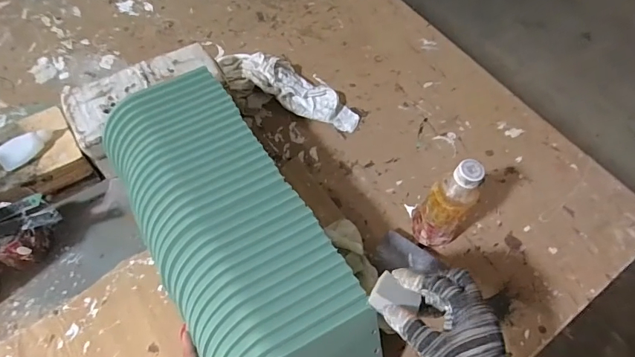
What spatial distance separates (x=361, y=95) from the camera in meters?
0.746

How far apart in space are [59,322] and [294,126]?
0.436 m

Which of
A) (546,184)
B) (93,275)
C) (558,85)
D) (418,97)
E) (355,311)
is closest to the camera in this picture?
(355,311)

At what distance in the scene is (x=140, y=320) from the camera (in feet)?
1.742

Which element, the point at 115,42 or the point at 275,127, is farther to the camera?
the point at 115,42

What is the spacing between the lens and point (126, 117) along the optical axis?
1.791 ft

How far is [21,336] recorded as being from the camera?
0.520 metres

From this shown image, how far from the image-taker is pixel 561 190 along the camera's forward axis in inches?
26.36

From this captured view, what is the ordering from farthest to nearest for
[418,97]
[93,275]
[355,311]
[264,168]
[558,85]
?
[558,85] → [418,97] → [93,275] → [264,168] → [355,311]

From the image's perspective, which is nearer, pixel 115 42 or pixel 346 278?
pixel 346 278

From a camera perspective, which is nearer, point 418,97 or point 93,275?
point 93,275

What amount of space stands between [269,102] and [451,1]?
2121mm

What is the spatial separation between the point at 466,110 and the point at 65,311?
2.269ft

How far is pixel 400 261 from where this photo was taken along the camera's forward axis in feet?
1.859

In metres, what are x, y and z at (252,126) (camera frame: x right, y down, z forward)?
(-0.110, -0.088, 0.700)

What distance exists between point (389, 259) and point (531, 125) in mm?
384

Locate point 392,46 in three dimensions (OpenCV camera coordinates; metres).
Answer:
(0.149, -0.260, 0.818)

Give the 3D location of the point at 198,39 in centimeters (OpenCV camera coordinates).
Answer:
(-23.2, -27.0, 80.8)

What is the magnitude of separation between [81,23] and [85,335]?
589 millimetres

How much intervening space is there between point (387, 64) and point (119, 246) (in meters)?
0.560

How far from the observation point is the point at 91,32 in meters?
0.786

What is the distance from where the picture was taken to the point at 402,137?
0.704 metres

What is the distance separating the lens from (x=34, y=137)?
22.11 inches
